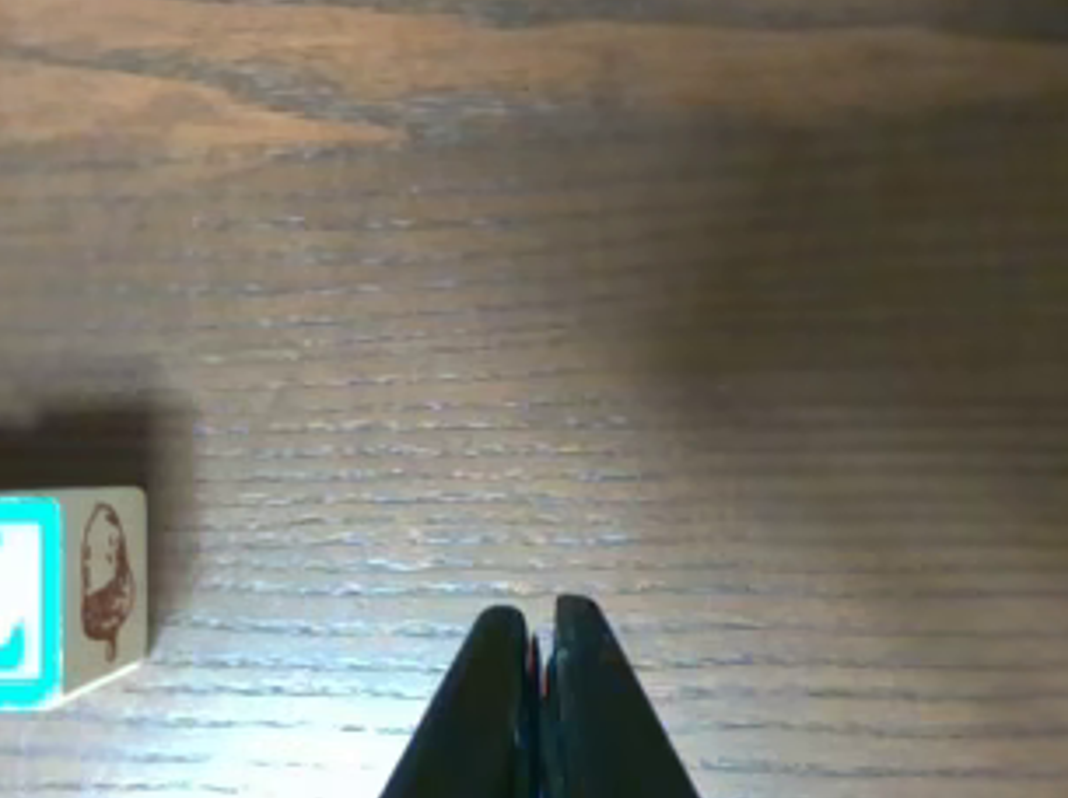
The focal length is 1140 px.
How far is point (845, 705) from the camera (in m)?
0.18
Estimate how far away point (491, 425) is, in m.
0.19
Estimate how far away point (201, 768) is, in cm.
18.8
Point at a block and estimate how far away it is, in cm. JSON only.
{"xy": [12, 572], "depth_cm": 16.4}
